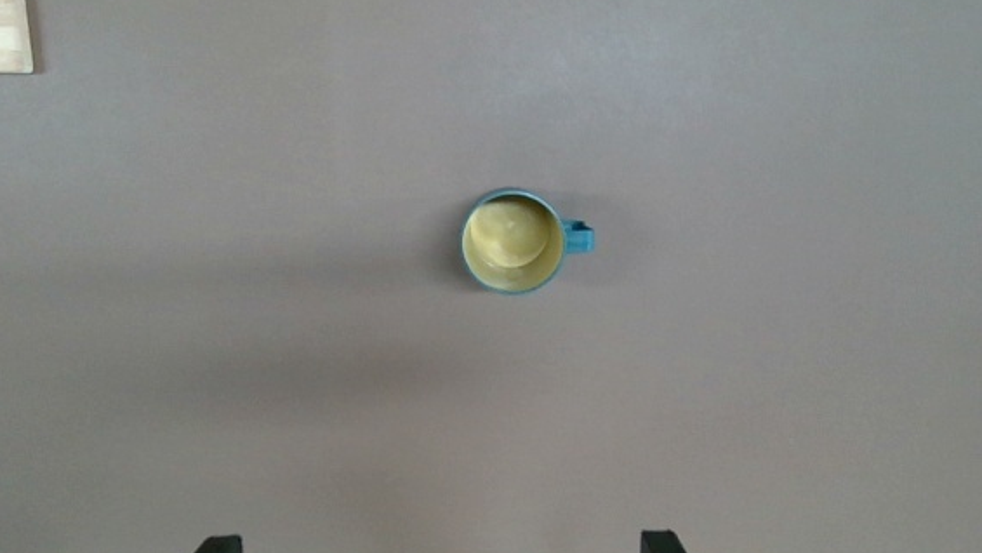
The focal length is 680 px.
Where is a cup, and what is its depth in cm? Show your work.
Position in the image: (515, 240)
Opposite edges: (495, 291), (547, 204)
Size in the image = sqrt((547 - 495)^2 + (291 - 204)^2) = 101 px
Actual size ≈ 8.8 cm
Depth = focal length * actual size / size in the image = 680 * 8.8 / 101 = 59.2 cm
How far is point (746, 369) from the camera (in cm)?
63.8
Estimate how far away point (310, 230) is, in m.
0.616
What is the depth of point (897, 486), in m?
0.661
